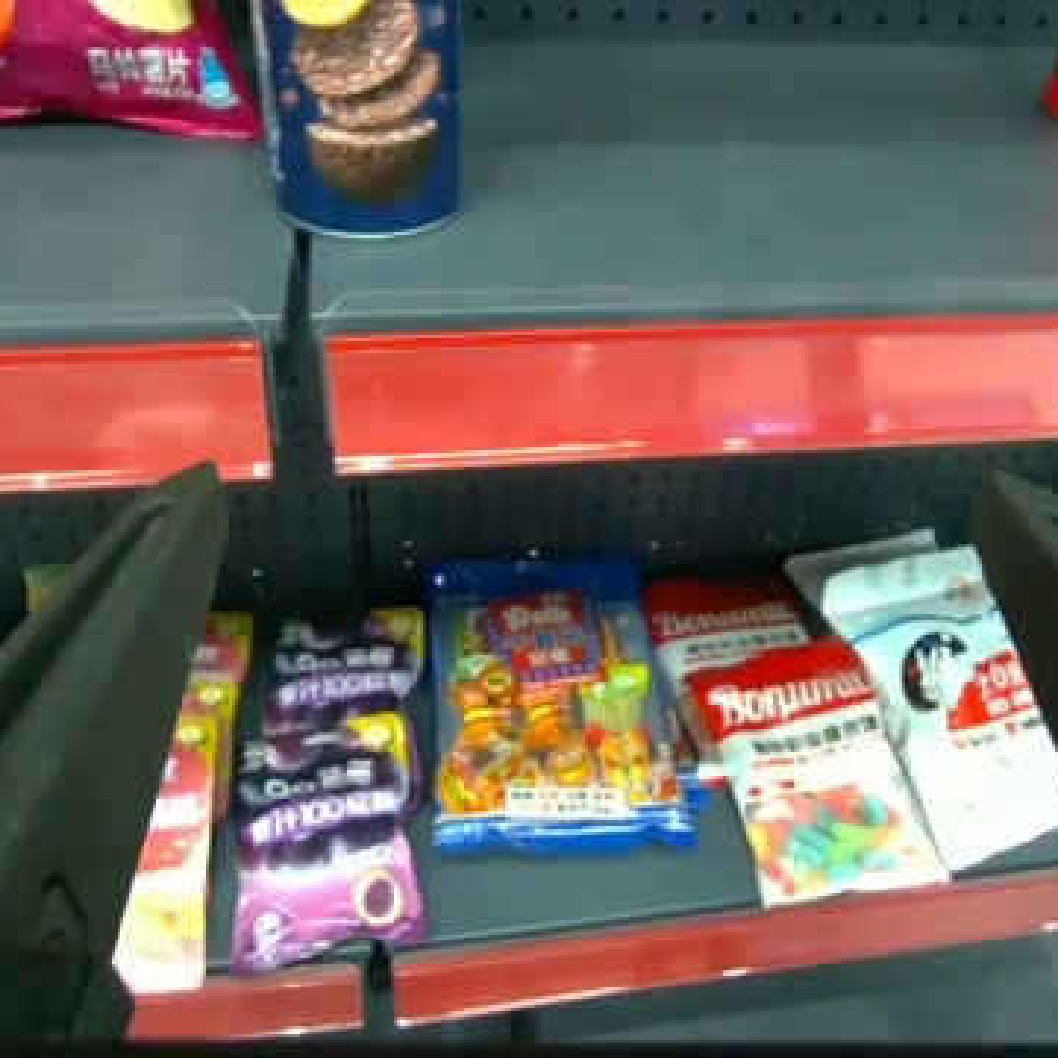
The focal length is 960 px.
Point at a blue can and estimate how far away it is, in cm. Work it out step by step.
Pixel: (362, 104)
Endpoints: (268, 119), (459, 119)
Apparent span = 459 − 268 = 191 px
Real span ≈ 6.1 cm
Depth = focal length × real span ÷ apparent span = 960 × 6.1 ÷ 191 = 30.7 cm
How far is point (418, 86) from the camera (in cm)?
29.5
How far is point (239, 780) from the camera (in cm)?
62.5
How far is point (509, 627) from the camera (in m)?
0.690
